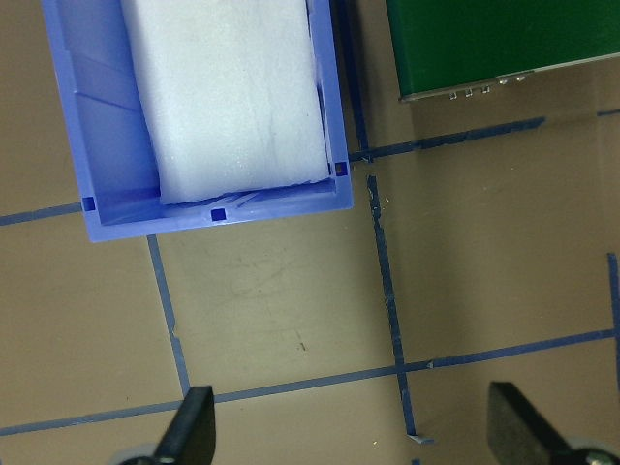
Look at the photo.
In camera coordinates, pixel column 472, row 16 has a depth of 14.8 inches.
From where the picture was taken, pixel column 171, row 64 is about 16.6 inches away.
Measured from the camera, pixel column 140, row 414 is 20.1 inches away.
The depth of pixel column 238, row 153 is 17.1 inches.
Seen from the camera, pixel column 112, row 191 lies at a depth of 14.3 inches.
